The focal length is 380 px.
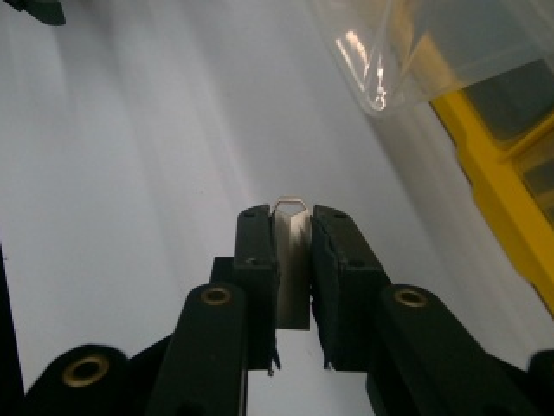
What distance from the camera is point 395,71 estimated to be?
0.263m

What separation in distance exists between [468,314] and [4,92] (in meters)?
0.345

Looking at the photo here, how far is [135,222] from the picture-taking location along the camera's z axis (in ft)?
0.766

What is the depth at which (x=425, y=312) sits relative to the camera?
64 millimetres

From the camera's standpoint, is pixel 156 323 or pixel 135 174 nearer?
pixel 156 323

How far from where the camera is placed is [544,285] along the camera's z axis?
202 millimetres

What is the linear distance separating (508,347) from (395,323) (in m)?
0.188

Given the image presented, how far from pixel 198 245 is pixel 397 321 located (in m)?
0.180

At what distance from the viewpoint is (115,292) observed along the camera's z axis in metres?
0.220

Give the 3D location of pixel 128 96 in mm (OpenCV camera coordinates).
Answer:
(-107, -80, 264)

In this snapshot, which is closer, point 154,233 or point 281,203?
point 281,203

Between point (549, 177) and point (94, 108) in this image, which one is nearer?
point (549, 177)

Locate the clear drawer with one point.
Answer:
(440, 52)

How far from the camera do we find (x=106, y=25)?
0.285 metres

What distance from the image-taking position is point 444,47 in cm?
22.3

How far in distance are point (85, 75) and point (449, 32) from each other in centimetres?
24.4

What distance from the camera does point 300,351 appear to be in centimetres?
20.8

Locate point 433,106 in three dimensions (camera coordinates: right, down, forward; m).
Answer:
(0.098, -0.064, 0.242)
